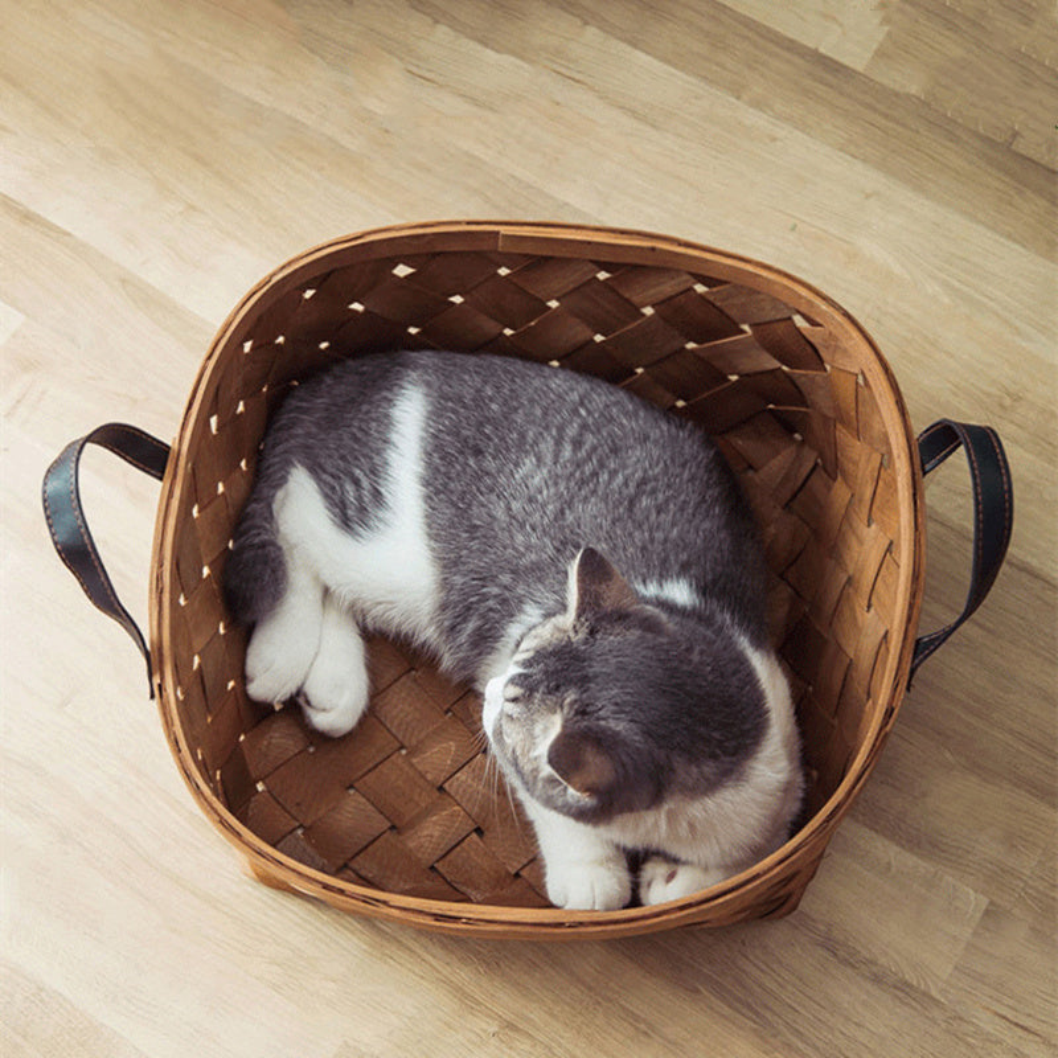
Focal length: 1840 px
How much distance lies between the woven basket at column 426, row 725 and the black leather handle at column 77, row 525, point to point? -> Around 26.6cm.
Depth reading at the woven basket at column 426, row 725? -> The depth is 108.7cm.
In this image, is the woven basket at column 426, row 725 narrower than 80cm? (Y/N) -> Y
